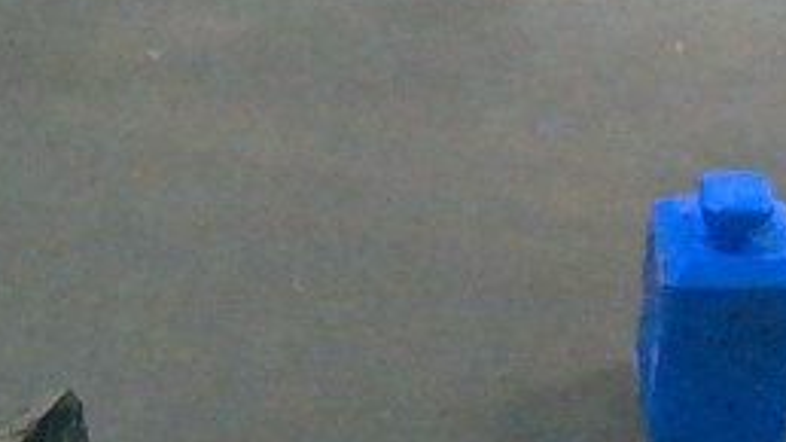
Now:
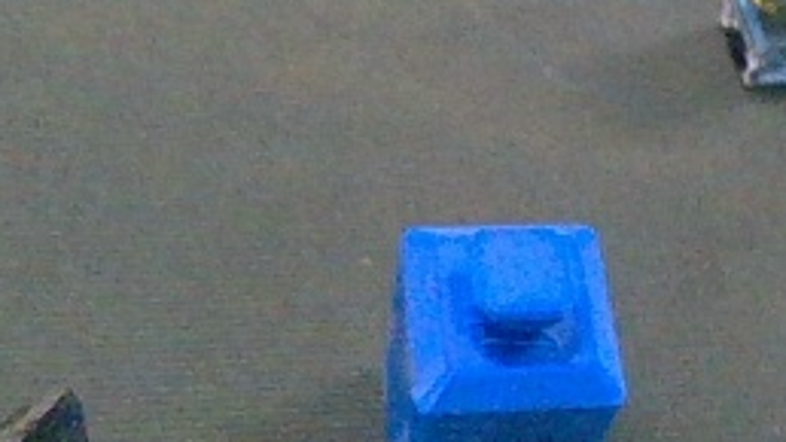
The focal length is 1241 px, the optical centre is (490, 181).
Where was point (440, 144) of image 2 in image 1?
hidden
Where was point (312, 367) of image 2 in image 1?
[581, 359]
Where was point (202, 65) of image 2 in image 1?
[488, 197]
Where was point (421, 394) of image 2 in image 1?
[672, 280]
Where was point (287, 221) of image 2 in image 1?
[556, 280]
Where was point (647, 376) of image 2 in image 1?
out of view
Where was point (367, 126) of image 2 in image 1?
[611, 229]
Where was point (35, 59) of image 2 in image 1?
[369, 193]
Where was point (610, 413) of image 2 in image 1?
out of view
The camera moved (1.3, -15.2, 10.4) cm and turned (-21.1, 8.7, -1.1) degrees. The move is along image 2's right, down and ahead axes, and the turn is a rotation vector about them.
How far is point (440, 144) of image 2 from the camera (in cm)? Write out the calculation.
In image 1: hidden, so can't triangulate
Depth by eye: about 38.9 cm
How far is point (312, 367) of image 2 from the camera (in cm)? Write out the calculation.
In image 1: (581, 359)
Lens distortion: small
Without the rotation = (581, 359) rotated by (21.1, -8.7, 1.1) degrees = (391, -105)
Disparity in y = -105 - 367 = -472 px
Pixels from centre = -105 - 181 = -286 px
Depth = (focal length * move down - pixels from centre * move ahead) / disparity = (1241 * (-15.2) - (-286) * 10.4) / (-472) = (-18863.2 - (-2974.4)) / (-472) = -15888.8 / (-472) = 33.7 cm
